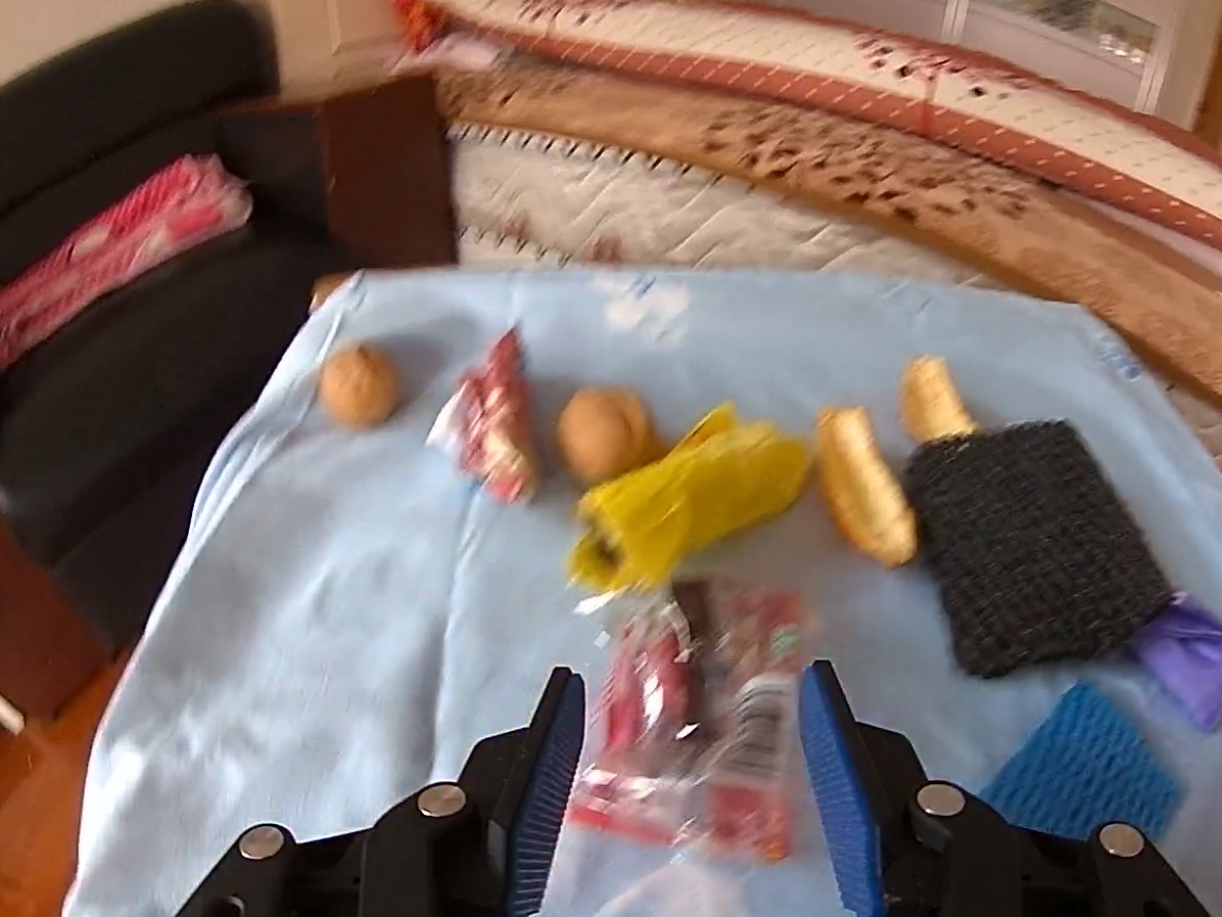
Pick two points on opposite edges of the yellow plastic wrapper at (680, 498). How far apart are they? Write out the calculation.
Actual size ≈ 2.9 cm
Endpoints: (656, 461), (710, 544)
Size in pixels = √((710 − 656)² + (544 − 461)²) = 99 px
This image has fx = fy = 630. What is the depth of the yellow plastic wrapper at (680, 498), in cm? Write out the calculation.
Depth = focal length × actual size / size in pixels = 630 × 2.9 / 99 = 18.5 cm
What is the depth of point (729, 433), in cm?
20.3
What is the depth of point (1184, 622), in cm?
17.0
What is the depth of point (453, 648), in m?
0.168
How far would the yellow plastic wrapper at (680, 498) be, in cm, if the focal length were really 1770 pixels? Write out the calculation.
Depth = focal length × actual size / size in pixels = 1770 × 2.9 / 99 = 51.8 cm
